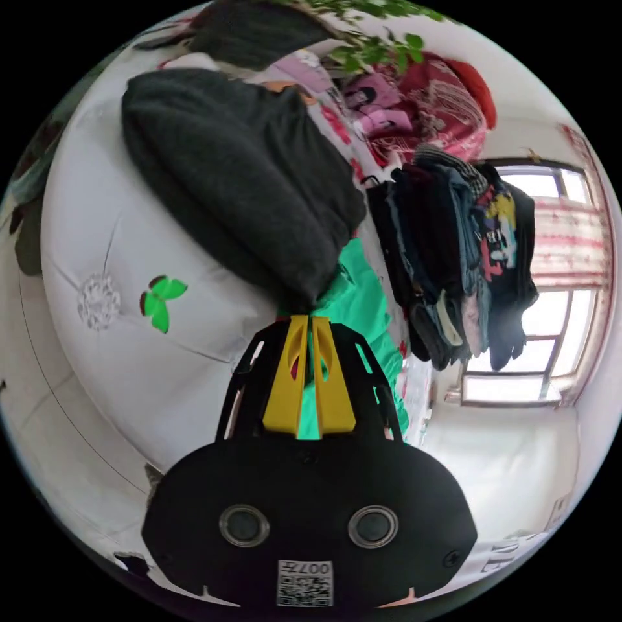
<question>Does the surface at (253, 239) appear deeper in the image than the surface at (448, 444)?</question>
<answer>No.</answer>
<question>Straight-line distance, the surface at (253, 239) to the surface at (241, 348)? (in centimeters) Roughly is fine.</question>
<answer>11</answer>
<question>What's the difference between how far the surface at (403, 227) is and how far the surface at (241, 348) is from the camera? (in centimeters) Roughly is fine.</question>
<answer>26</answer>
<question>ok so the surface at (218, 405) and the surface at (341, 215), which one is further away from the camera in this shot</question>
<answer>surface at (341, 215)</answer>
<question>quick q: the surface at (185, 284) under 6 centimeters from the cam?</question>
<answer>No.</answer>
